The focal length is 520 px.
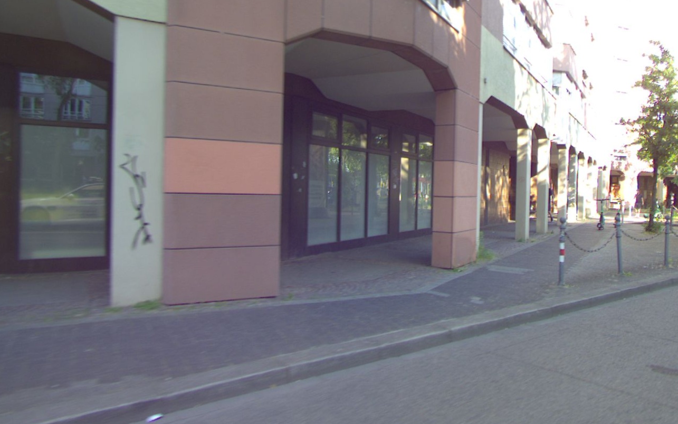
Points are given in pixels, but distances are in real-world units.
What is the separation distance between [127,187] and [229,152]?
45.9 inches

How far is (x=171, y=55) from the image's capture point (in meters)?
6.03

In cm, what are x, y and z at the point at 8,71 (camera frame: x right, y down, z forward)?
(-473, -195, 781)

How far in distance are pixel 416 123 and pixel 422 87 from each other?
5049mm

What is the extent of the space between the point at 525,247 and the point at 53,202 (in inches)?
393

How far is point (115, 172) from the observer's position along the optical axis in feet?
19.5

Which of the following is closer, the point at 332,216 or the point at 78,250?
the point at 78,250

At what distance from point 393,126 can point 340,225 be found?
3387 mm

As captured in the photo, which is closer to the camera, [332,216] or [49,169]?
[49,169]

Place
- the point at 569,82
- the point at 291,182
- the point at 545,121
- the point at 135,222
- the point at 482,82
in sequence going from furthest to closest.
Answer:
the point at 569,82 → the point at 545,121 → the point at 482,82 → the point at 291,182 → the point at 135,222

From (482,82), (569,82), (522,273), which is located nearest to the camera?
(522,273)

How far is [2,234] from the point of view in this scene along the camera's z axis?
7900mm

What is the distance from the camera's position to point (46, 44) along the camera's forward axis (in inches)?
314

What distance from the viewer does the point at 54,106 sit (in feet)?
39.9

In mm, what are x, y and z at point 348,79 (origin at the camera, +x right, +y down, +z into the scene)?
(188, -2382, 9716)

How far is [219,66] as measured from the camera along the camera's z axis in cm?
622

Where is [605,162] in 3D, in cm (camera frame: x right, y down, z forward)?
(1886, -330, 3569)

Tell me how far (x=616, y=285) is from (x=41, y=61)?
370 inches

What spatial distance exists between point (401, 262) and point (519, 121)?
7.05 m

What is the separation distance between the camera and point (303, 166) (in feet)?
32.4

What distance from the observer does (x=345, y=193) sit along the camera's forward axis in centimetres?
1147

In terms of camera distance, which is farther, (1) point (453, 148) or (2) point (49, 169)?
(1) point (453, 148)

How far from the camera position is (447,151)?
9122 mm
